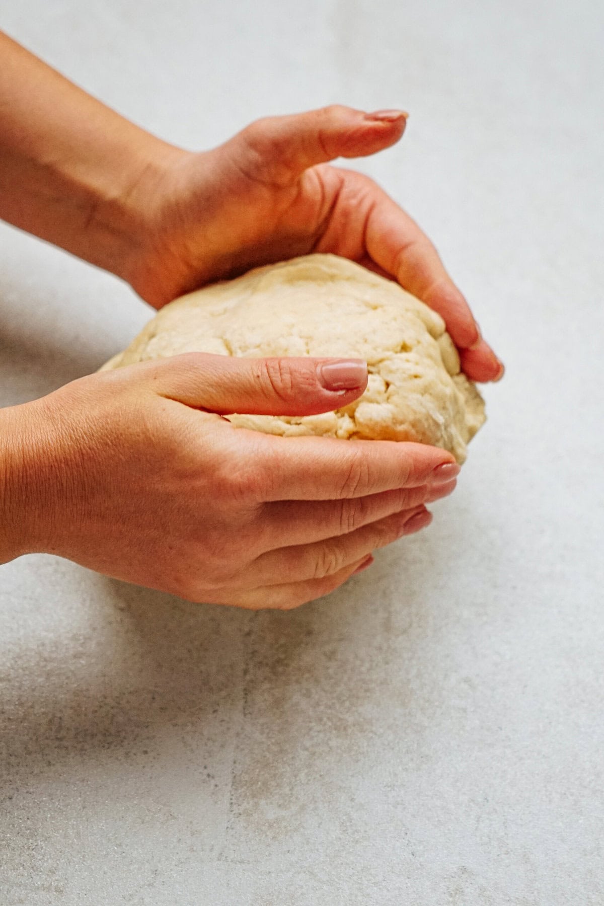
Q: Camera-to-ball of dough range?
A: 457 millimeters
